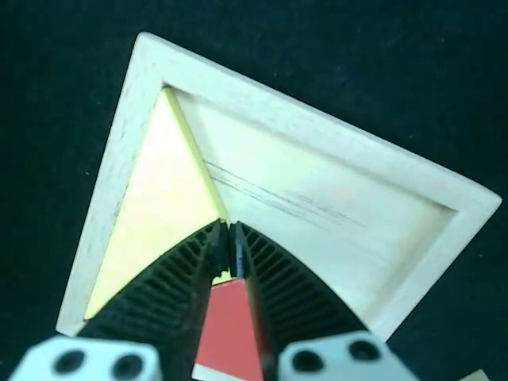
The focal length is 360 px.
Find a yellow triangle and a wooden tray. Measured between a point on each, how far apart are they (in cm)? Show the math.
Yellow triangle: pixel (171, 198), depth ~ 12.1 cm
Wooden tray: pixel (376, 217), depth ~ 12.2 cm
Offset in the image plane ~ 6.9 cm
Depth offset = 12.2 - 12.1 = 0.1 cm
Total distance = sqrt(offset in the image plane**2 + depth offset**2) = sqrt(6.9**2 + 0.1**2) = 6.9 cm
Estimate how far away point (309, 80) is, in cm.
10.4
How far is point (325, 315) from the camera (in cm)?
8.8
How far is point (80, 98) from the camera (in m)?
0.11
